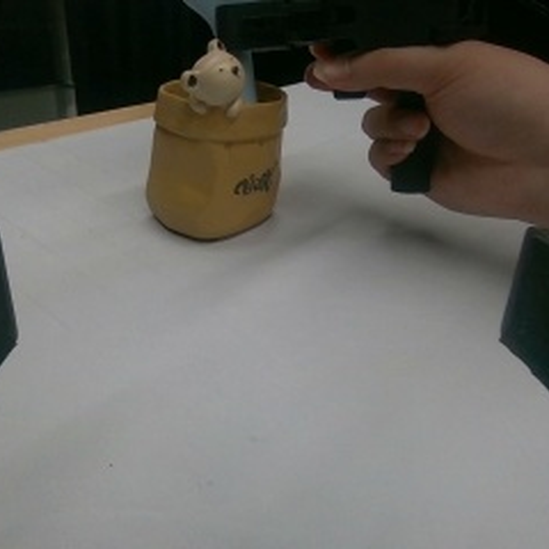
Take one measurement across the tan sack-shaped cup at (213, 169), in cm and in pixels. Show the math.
Actual span ≈ 7.3 cm
Edge pixels: (208, 240), (219, 107)
Span in pixels = sqrt((219 - 208)^2 + (240 - 107)^2) = 133 px
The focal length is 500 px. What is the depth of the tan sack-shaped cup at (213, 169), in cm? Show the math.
Depth = focal length * actual span / span in pixels = 500 * 7.3 / 133 = 27.4 cm
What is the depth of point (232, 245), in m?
0.292
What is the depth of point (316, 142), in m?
0.463
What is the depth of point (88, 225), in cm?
30.0
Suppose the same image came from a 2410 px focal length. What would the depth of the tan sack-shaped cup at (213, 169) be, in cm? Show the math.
Depth = focal length * actual span / span in pixels = 2410 * 7.3 / 133 = 132.3 cm
